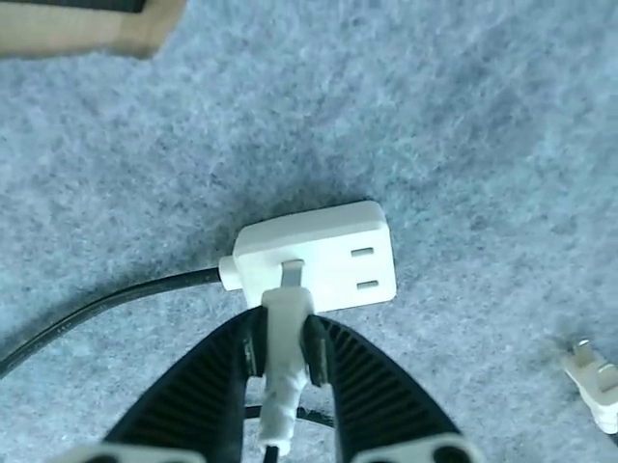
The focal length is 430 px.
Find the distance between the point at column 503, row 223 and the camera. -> 13.1 cm
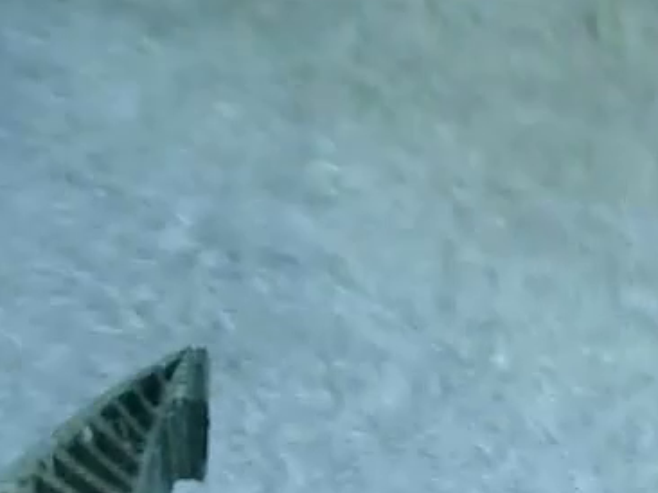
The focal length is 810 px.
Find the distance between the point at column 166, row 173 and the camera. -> 29.6 cm
